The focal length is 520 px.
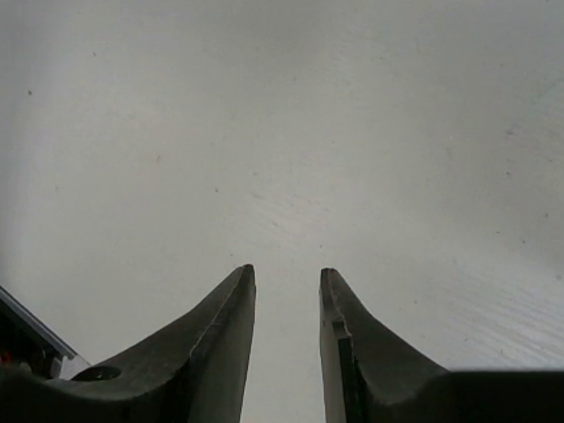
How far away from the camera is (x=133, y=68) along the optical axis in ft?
1.440

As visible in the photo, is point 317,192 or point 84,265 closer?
point 317,192

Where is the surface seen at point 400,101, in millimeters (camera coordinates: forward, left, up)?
(303, -69, 65)

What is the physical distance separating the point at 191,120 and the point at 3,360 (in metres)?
0.348

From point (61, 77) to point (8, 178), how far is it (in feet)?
0.440

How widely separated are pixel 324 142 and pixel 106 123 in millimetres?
222

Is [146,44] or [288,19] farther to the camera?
[146,44]

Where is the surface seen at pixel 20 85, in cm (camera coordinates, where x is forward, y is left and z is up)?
(54.1, 26.5, 12.8)

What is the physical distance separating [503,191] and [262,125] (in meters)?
0.168

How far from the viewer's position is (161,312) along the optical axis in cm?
42.2

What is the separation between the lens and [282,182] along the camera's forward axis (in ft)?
1.158

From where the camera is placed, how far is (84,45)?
478 mm

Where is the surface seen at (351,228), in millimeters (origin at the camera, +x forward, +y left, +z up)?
(323, -43, -11)

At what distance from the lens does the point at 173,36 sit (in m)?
0.411

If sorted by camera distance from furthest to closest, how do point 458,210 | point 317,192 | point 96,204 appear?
point 96,204
point 317,192
point 458,210

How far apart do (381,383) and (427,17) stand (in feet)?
0.884

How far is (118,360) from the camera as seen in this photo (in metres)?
0.083

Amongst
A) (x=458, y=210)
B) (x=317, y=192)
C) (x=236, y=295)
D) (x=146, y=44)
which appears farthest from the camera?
(x=146, y=44)

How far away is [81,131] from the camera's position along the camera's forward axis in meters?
0.481

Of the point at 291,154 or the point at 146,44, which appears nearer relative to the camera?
the point at 291,154

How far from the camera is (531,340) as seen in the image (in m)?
0.261

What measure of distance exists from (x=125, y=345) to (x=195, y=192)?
154mm

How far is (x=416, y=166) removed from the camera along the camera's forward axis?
29.7 centimetres
